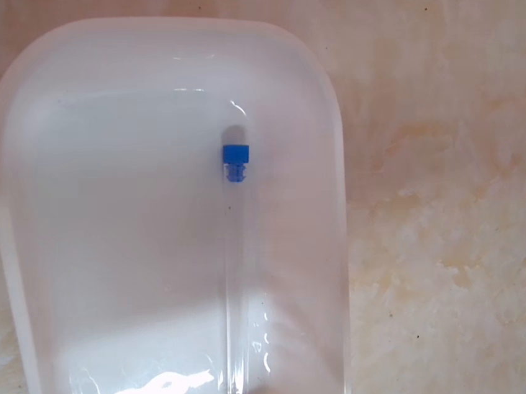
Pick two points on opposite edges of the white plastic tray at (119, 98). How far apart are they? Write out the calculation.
Actual size ≈ 16.3 cm
Opposite edges: (14, 319), (347, 273)
Size in pixels = sqrt((347 - 14)^2 + (319 - 273)^2) = 336 px
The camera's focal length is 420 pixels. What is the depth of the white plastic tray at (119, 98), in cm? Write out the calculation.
Depth = focal length * actual size / size in pixels = 420 * 16.3 / 336 = 20.4 cm
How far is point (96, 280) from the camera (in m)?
0.232
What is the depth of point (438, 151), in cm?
34.0
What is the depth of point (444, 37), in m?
0.325
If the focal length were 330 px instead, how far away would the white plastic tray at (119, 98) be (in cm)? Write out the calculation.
Depth = focal length * actual size / size in pixels = 330 * 16.3 / 336 = 16.0 cm
